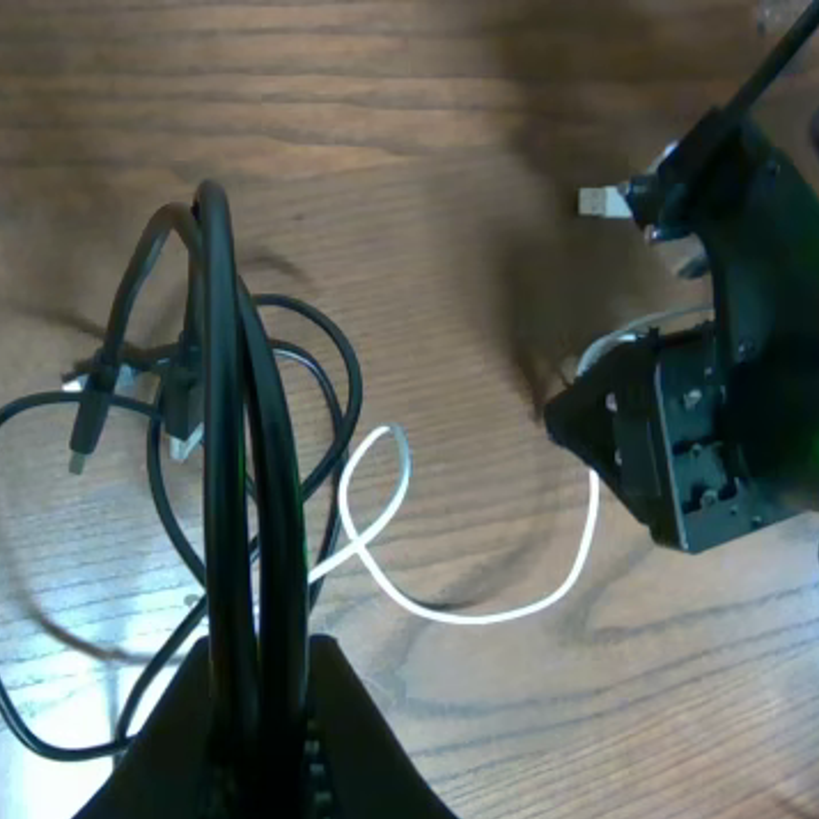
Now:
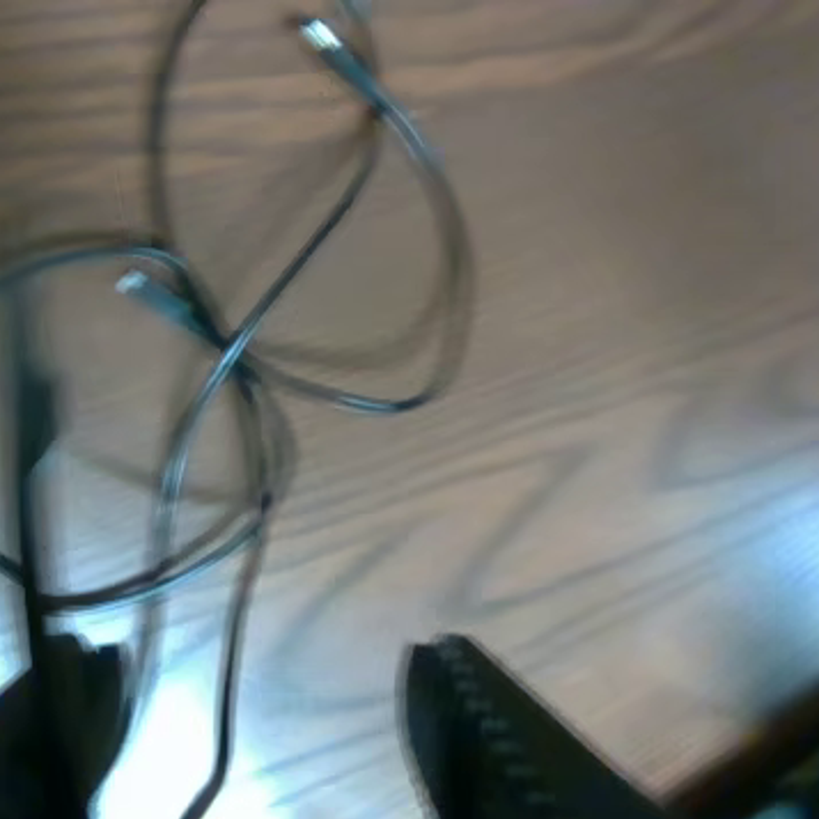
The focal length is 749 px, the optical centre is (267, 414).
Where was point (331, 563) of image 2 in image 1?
[452, 569]
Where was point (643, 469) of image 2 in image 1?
hidden
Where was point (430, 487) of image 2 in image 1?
[557, 506]
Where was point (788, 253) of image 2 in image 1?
out of view
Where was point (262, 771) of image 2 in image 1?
hidden
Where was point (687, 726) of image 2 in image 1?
[788, 785]
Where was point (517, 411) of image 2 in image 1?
hidden
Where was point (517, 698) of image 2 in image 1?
on the gripper
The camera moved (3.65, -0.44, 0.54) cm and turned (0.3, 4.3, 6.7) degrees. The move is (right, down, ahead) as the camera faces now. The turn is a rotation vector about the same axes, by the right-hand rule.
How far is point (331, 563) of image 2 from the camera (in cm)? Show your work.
Match in image 1: (452, 569)
Lens distortion: small
Corrected for the turn = (452, 569) rotated by (-0.3, -4.3, -6.7) degrees = (410, 551)
Parallax in x = 410 - 331 = 79 px
Pixels from centre = 410 - 267 = 143 px
Depth = (focal length * move right - pixels from centre * move ahead) / parallax = (749 * 3.65 - 143 * 0.54) / 79 = (2733.85 - 77.22) / 79 = 2656.63 / 79 = 33.6 cm
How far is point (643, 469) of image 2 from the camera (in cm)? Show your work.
Match in image 1: hidden, so can't triangulate
Depth by eye: about 39.1 cm
